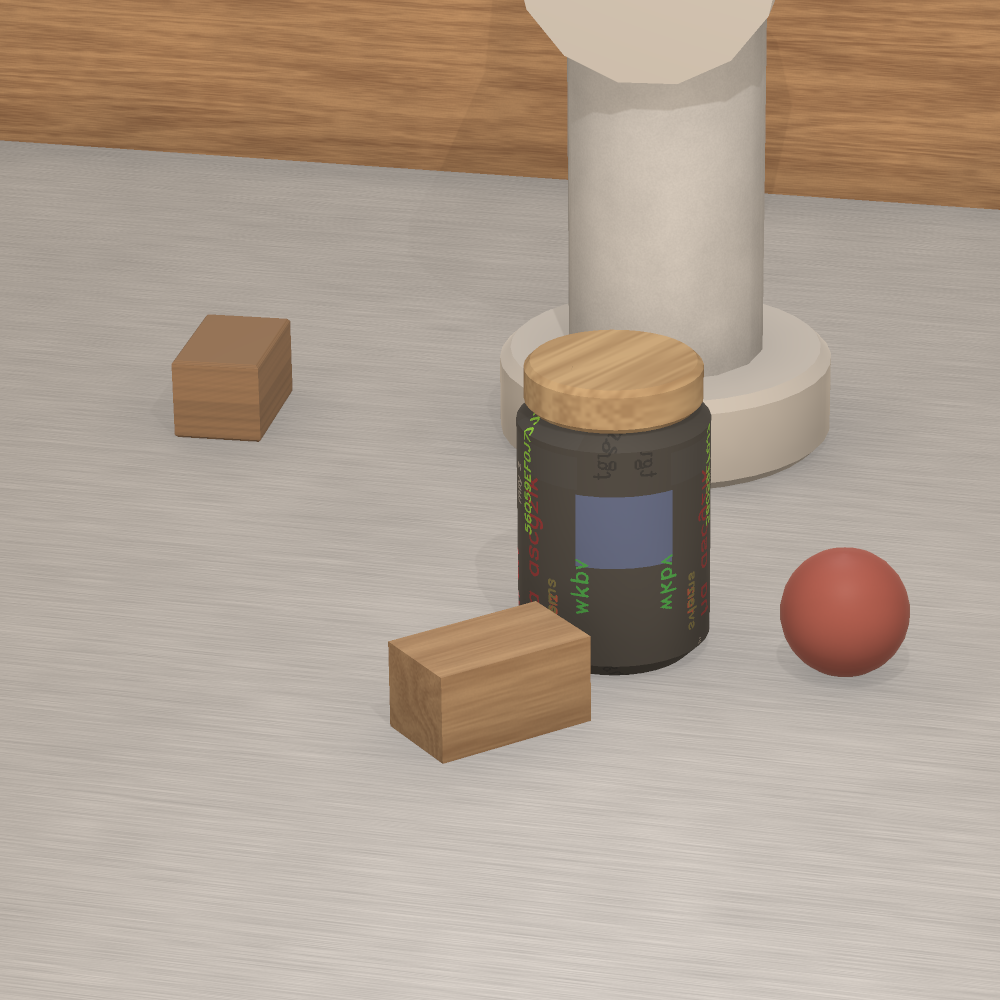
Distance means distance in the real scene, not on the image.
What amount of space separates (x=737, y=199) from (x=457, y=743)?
0.936 feet

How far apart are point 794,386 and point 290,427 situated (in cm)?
19.7

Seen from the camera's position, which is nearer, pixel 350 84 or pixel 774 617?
pixel 774 617

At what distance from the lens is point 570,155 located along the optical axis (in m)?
1.51

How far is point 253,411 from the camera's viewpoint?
1555mm

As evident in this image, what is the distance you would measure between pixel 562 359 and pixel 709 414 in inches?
2.05

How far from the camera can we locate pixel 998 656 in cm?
137.8

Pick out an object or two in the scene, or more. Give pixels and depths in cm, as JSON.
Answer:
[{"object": "jar", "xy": [617, 494], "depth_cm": 133.6}, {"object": "ball", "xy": [845, 612], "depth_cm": 134.0}]

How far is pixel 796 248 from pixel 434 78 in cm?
19.4

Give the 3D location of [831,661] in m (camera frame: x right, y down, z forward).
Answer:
(0.108, 0.053, 1.348)

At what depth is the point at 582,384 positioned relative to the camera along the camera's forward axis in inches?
52.45

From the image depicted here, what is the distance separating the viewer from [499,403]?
159.3 cm

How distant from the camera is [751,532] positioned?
1.48m

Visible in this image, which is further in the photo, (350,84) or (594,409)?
(350,84)

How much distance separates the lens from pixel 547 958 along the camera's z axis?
1195 millimetres

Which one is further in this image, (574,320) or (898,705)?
(574,320)

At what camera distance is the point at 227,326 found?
62.45 inches

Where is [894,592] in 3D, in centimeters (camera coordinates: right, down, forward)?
(12.9, 3.0, 134.7)
